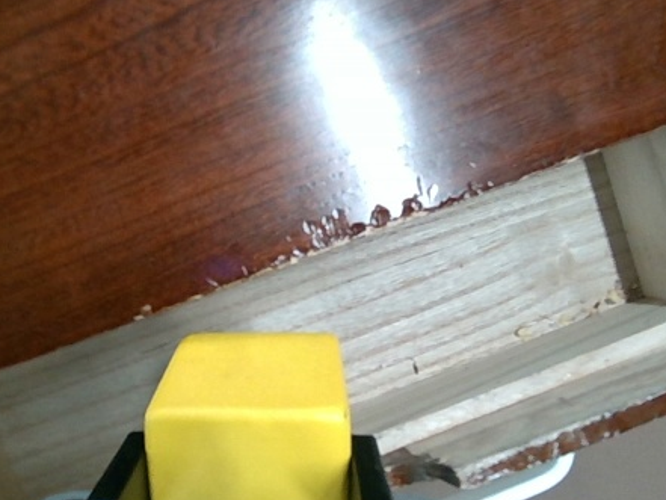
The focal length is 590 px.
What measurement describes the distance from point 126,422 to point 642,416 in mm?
207

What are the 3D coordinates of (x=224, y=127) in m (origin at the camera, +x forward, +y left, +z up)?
(0.172, 0.032, 0.036)

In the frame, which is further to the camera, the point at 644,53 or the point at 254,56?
the point at 644,53

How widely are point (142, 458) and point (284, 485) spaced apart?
0.035 meters

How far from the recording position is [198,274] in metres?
0.171

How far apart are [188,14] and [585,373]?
0.204m

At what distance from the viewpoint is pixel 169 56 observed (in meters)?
0.170

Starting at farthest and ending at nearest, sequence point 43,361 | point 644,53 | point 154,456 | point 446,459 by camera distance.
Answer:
1. point 43,361
2. point 446,459
3. point 644,53
4. point 154,456

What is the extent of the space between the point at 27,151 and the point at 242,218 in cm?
6.5

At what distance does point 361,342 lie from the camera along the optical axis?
268mm

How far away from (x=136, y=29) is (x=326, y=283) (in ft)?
0.449

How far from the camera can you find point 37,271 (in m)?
0.164

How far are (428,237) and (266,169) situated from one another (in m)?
0.118

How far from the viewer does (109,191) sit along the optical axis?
16.7 cm

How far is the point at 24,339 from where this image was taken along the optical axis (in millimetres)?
164

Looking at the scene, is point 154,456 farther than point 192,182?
No

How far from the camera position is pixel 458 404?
0.237m

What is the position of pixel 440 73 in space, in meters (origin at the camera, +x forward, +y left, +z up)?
(0.183, -0.033, 0.054)

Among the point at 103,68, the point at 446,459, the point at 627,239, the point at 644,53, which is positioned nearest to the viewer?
the point at 103,68

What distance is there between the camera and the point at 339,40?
17.8 centimetres

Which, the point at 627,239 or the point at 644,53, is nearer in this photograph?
the point at 644,53

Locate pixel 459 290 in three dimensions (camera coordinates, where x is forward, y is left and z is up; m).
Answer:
(0.275, -0.058, -0.019)

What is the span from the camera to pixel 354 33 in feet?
0.585
